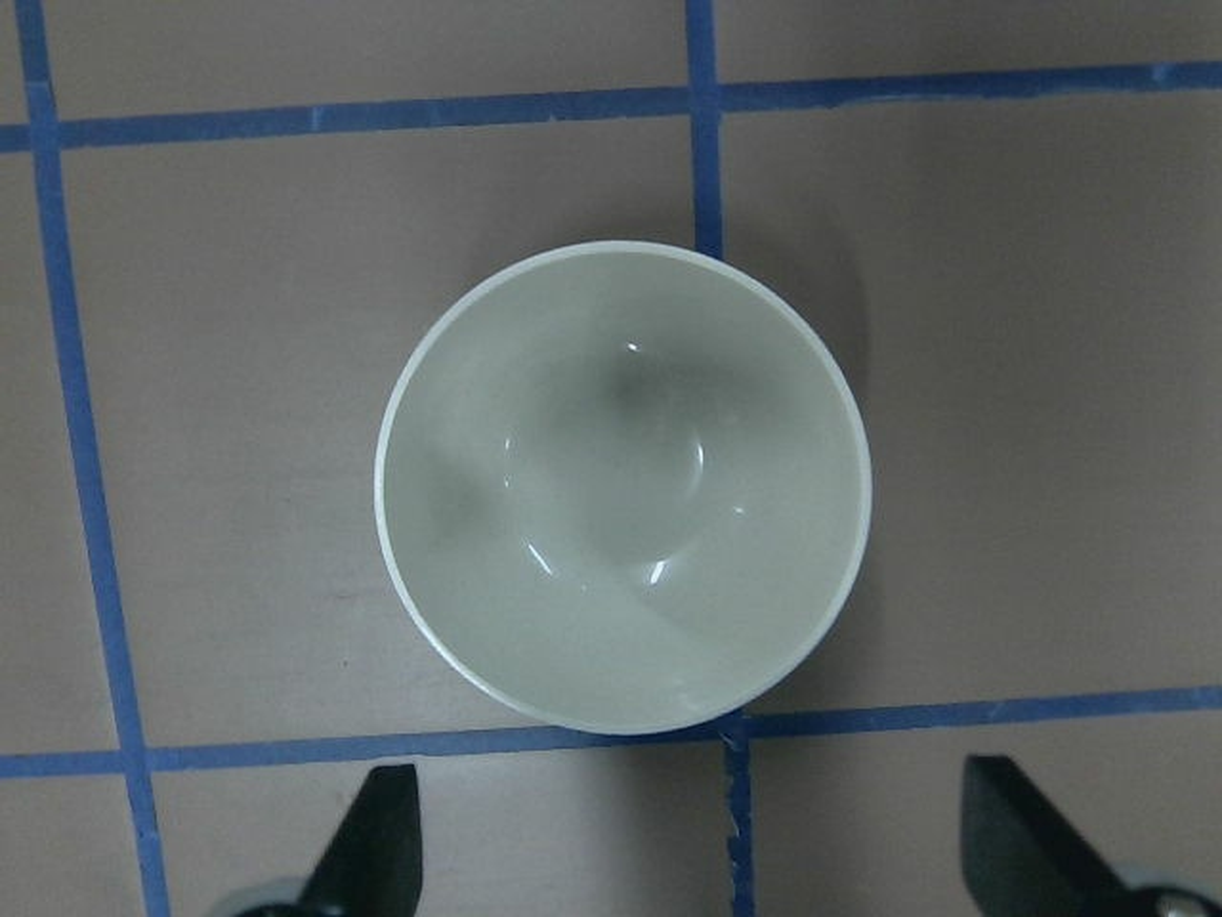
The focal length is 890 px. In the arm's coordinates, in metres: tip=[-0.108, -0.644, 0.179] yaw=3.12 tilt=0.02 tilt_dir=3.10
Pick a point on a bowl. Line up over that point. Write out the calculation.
Bowl: at (623, 488)
Where the gripper would land: (644, 556)
Gap right in the picture ≈ -0.008 m
Gap up in the picture ≈ 0.027 m
Picture right, in the arm's axes = (cos(yaw), sin(yaw)) = (cos(3.12), sin(3.12)) = (-1.000, 0.022)
Picture up, in the arm's axes = (-sin(yaw), cos(yaw)) = (-0.022, -1.000)
Move = gap right * picture right + gap up * picture up = -0.008 * (-1.000, 0.022) + 0.027 * (-0.022, -1.000) = (0.007, -0.027) m
New position = tip + move = (-0.108, -0.644) + (0.007, -0.027) = (-0.101, -0.671) m
Distance to move = sqrt(0.007^2 + (-0.027)^2) = 0.028 m
Lined up already (within 0.02 m)? 0.028 >= 0.02, so no
